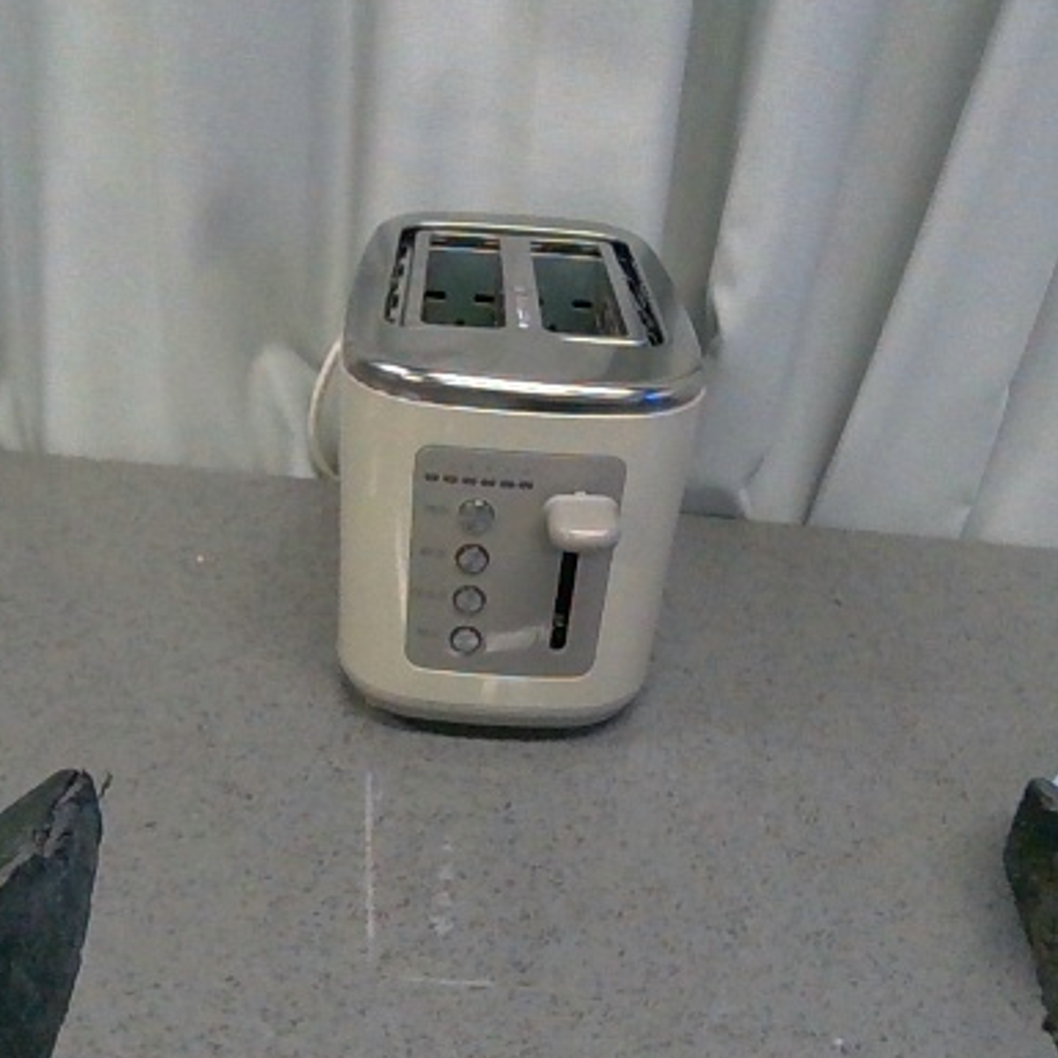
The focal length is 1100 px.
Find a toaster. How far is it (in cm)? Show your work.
Position in the image: (518, 353)
Edges: (338, 462), (684, 480)
Apparent size = sqrt((684 - 338)^2 + (480 - 462)^2) = 346 px
True size: about 14.3 cm
Distance = focal length * true size / apparent size = 1100 * 14.3 / 346 = 45.5 cm
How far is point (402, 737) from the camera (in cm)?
51.9
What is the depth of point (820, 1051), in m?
0.39
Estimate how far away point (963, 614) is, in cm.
64.5
